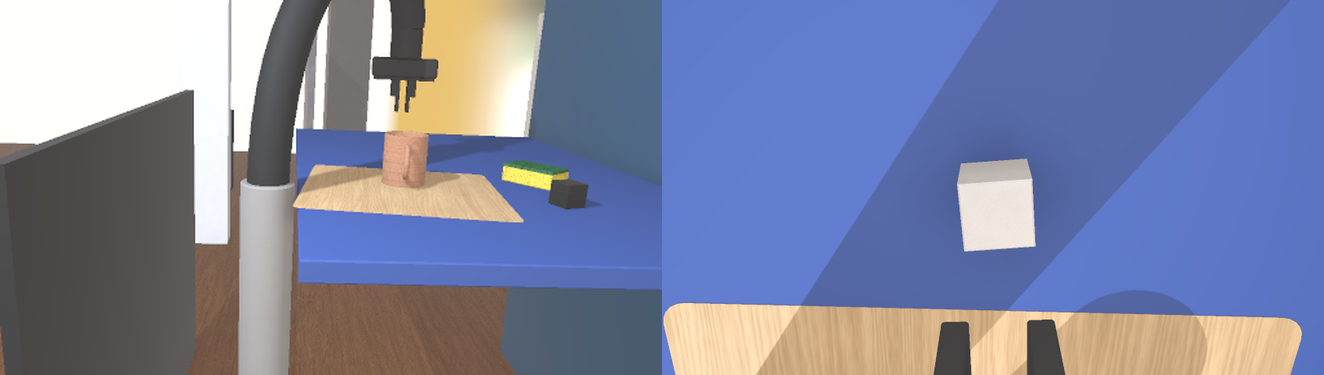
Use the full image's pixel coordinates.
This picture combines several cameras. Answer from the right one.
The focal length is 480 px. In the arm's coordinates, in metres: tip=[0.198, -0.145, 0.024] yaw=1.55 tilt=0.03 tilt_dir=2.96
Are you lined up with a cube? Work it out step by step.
Cube: pixel (996, 205)
Spot straight below the gripper: (994, 221)
Gap right in the image: about 0.001 m
Gap up in the image: about 0.008 m
Image right, in the arm's axes = (cos(yaw), sin(yaw)) = (cos(1.55), sin(1.55)) = (0.021, 1.000)
Image up, in the arm's axes = (-sin(yaw), cos(yaw)) = (-1.000, 0.021)
Move = gap right * image right + gap up * image up = 0.001 * (0.021, 1.000) + 0.008 * (-1.000, 0.021) = (-0.008, 0.001) m
Goal = tip + move = (0.198, -0.145) + (-0.008, 0.001) = (0.190, -0.144) m
Length of the move = sqrt((-0.008)^2 + 0.001^2) = 0.008 m
Lined up (within 0.02 m)? 0.008 < 0.02, so yes
